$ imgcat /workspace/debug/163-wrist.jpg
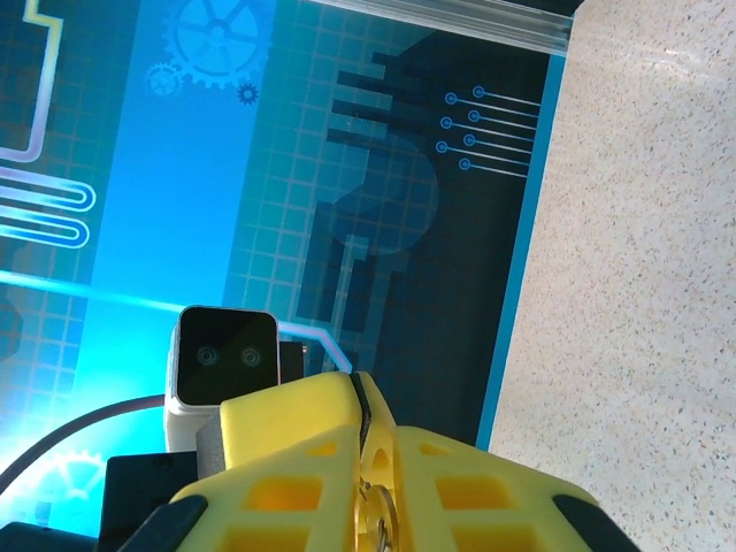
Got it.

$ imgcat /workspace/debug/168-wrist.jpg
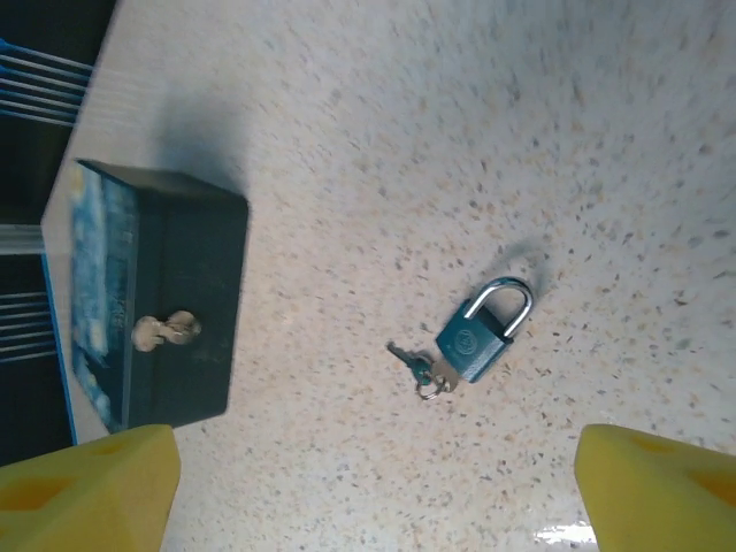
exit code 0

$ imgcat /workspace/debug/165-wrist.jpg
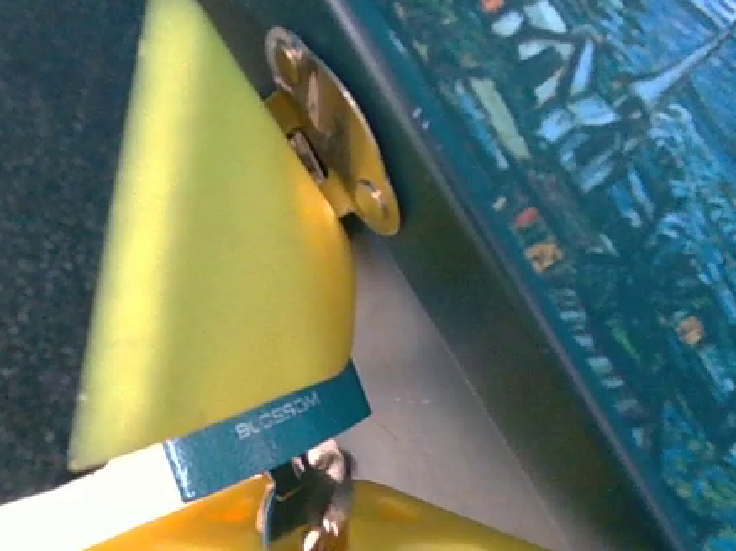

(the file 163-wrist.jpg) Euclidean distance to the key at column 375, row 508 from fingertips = 25 mm
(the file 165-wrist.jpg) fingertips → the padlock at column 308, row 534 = 17 mm
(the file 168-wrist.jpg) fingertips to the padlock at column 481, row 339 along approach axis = 76 mm
